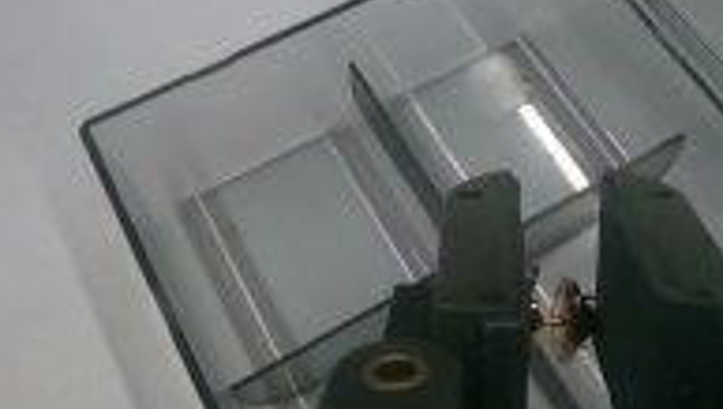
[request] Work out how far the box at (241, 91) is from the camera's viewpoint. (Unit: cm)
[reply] That's 19.5cm.
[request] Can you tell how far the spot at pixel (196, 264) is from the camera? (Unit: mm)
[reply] I'd say 215mm.
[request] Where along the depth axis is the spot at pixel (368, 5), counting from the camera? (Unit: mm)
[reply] 190mm from the camera.
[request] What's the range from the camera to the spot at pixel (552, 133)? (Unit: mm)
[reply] Close to 219mm.
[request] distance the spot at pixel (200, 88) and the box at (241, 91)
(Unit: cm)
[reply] Close to 1.1cm.
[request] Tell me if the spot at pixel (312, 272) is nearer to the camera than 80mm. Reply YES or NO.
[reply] NO.
